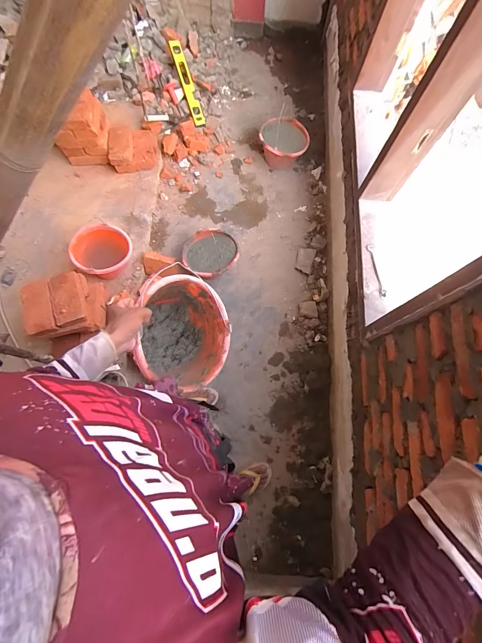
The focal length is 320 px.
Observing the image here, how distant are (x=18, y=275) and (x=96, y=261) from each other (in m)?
0.489

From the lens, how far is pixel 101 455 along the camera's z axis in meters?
0.227

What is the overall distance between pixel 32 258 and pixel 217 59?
1746 millimetres

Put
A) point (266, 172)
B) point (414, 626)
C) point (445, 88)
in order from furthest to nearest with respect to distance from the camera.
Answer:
point (266, 172) > point (445, 88) > point (414, 626)

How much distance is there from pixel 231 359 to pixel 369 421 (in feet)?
2.155

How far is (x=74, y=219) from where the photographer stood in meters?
1.665

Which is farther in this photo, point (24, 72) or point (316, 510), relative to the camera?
point (316, 510)

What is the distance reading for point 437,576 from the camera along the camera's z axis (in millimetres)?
284

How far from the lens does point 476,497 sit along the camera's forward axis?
29.5 cm

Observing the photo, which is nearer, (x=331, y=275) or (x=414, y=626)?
(x=414, y=626)

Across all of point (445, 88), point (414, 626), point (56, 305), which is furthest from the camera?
point (56, 305)

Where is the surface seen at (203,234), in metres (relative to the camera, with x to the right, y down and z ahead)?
(-0.179, -0.421, 1.527)

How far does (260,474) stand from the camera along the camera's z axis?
4.393ft

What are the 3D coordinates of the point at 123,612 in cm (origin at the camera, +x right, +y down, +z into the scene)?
(-6.1, 15.1, 16.7)

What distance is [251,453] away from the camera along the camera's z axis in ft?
4.639

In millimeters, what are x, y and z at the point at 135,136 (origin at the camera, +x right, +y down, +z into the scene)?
(-572, -1006, 1708)

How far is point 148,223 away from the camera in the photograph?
5.463ft

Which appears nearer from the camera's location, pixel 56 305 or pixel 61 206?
pixel 56 305

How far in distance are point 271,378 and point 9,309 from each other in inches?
52.32

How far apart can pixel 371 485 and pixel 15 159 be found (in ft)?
3.908

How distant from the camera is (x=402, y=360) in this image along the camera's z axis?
2.826ft

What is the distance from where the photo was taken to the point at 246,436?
143.9 cm

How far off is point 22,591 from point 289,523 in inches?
59.78
